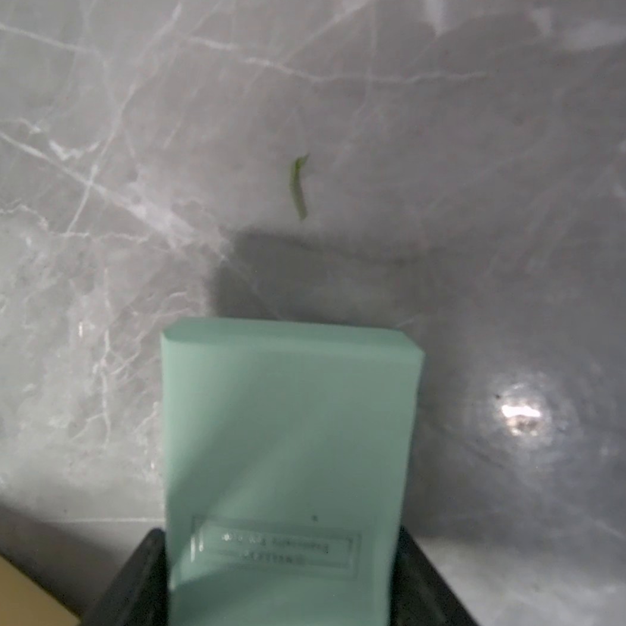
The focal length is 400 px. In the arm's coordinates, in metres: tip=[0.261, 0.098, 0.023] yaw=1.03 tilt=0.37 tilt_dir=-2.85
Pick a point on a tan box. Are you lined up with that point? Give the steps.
Tan box: pixel (15, 621)
Spot straight below the gripper: (267, 551)
Gap right in the image ≈ -0.079 m
Gap up in the image ≈ -0.040 m
Image right, in the arm's axes = (cos(yaw), sin(yaw)) = (cos(1.03), sin(1.03)) = (0.515, 0.857)
Image up, in the arm's axes = (-sin(yaw), cos(yaw)) = (-0.857, 0.515)
Move = gap right * image right + gap up * image up = -0.079 * (0.515, 0.857) + (-0.040) * (-0.857, 0.515) = (-0.006, -0.088) m
Target = tip + move = (0.261, 0.098) + (-0.006, -0.088) = (0.255, 0.010) m
Distance to move = sqrt((-0.006)^2 + (-0.088)^2) = 0.088 m
Lined up (within 0.02 m)? 0.088 >= 0.02, so no
